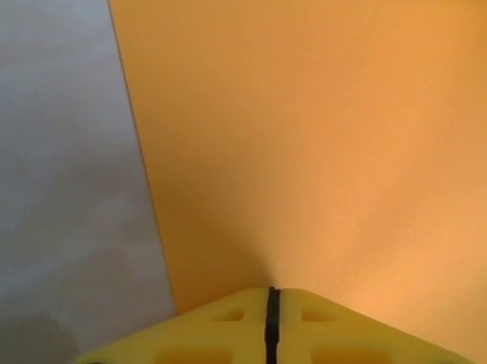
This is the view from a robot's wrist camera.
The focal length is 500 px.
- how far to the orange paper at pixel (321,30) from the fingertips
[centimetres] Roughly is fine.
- ~5cm
